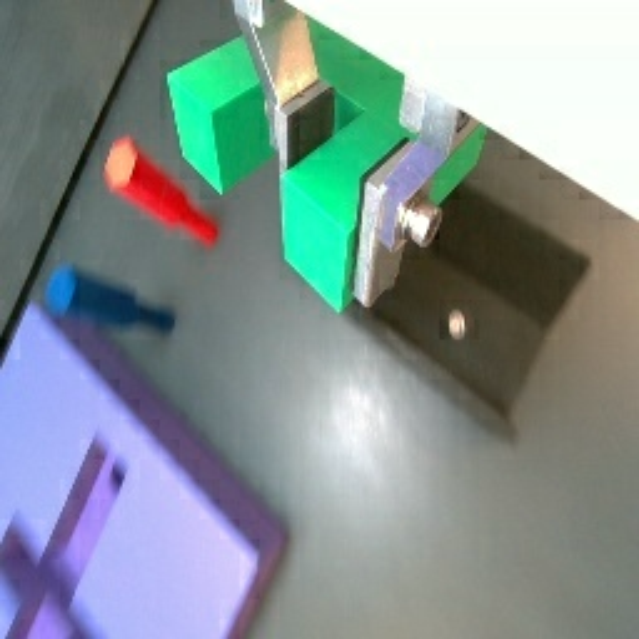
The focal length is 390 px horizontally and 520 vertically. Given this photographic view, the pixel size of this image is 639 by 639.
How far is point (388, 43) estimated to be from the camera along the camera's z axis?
0.256ft

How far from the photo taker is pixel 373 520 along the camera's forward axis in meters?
0.261

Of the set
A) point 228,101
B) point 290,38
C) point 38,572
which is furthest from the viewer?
point 38,572

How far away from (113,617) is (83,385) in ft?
0.383

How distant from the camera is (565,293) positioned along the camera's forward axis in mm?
221

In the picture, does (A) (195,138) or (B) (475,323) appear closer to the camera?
(A) (195,138)

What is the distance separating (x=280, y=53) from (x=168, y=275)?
0.233m

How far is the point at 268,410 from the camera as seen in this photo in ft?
0.953

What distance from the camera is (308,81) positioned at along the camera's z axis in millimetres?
138

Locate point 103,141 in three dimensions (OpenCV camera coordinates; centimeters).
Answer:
(-19.7, -12.9, 36.7)

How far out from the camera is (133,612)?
0.801 feet

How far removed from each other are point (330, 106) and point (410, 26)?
7.6 cm

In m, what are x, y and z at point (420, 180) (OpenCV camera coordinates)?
(0.031, -0.031, 0.113)

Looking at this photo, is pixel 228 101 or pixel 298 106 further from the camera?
pixel 228 101

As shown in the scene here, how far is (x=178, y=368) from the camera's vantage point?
1.037ft

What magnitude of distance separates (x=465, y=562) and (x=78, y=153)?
407 millimetres

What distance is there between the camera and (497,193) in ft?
0.855

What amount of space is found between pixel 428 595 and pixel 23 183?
41.5cm

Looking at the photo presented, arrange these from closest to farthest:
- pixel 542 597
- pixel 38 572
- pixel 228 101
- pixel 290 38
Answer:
1. pixel 290 38
2. pixel 228 101
3. pixel 542 597
4. pixel 38 572

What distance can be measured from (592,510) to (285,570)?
0.195 meters

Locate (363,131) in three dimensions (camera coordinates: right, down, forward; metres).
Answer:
(0.020, -0.056, 0.152)

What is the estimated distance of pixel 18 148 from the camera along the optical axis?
0.342 metres
